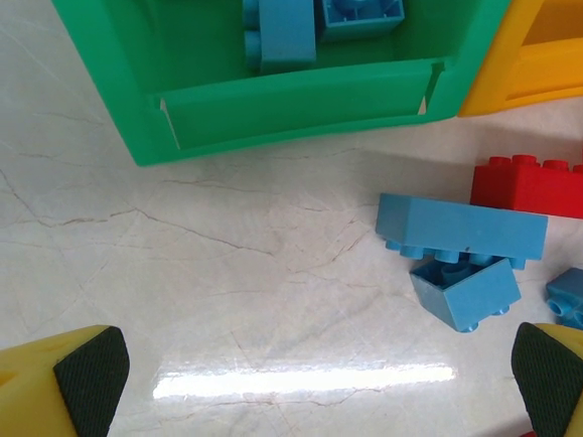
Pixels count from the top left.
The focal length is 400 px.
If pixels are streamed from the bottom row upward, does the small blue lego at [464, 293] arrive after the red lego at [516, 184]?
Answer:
no
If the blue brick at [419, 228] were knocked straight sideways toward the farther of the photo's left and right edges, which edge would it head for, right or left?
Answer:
left
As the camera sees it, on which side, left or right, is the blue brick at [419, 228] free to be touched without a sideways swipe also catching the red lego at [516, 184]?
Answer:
left
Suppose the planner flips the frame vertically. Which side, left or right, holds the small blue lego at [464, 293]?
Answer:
right
